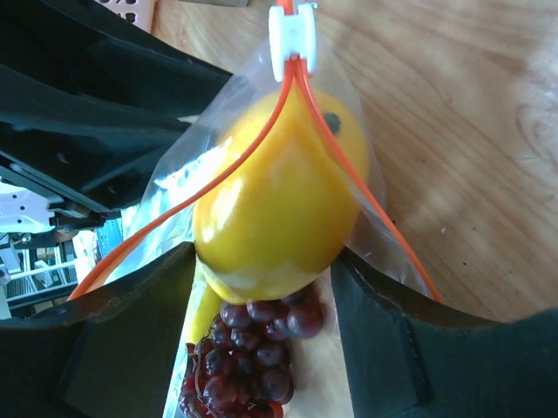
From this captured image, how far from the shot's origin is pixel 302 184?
0.333 feet

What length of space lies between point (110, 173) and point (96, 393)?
10.7cm

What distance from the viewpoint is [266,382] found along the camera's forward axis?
0.20 metres

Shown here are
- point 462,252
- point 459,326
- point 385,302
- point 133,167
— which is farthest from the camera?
point 133,167

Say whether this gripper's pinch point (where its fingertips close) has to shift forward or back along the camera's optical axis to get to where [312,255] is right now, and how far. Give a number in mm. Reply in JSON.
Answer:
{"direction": "back", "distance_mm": 34}

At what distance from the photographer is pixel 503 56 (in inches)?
3.43

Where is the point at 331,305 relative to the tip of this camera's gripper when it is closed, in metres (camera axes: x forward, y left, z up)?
(0.024, -0.035, -0.031)

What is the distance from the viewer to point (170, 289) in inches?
4.59

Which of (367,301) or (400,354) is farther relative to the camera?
(367,301)

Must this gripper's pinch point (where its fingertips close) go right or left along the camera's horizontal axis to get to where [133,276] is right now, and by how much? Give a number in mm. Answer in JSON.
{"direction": "left", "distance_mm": 37}

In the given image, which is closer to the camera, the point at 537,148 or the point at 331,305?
the point at 537,148

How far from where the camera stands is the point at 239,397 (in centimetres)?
19.5

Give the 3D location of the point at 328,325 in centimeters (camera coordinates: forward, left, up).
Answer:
(17.9, -2.7, -6.3)

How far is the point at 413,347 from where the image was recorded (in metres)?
0.06

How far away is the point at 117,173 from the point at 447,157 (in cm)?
13.6

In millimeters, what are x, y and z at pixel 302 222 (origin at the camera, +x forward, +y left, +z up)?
(106, -8, -5)

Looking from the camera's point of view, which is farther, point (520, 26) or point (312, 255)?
point (312, 255)

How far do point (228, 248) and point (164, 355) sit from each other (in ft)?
0.13

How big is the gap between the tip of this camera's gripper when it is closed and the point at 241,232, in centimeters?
4.3

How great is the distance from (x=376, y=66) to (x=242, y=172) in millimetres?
65

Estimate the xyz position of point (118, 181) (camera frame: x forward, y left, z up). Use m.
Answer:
(0.170, 0.080, 0.013)

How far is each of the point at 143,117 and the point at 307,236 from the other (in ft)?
0.28

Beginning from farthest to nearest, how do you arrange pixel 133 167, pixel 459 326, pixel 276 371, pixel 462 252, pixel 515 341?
pixel 276 371, pixel 133 167, pixel 462 252, pixel 459 326, pixel 515 341

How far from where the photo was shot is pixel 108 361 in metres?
0.07

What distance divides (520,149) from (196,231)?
0.334ft

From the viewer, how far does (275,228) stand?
107mm

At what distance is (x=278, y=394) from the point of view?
0.20 m
